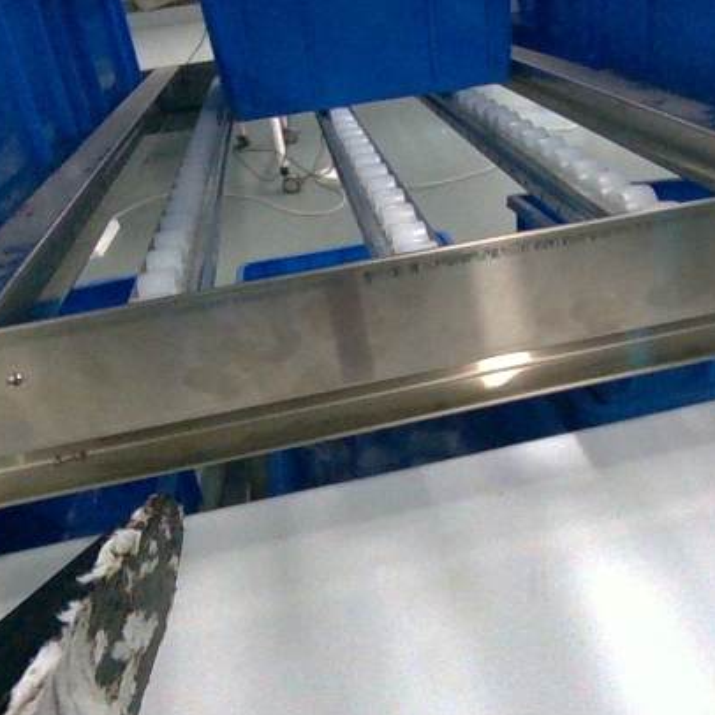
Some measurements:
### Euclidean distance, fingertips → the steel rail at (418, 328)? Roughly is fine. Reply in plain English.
approx 26 cm

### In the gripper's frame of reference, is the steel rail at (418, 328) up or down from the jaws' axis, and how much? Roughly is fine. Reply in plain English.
The gripper should go 10 cm down.

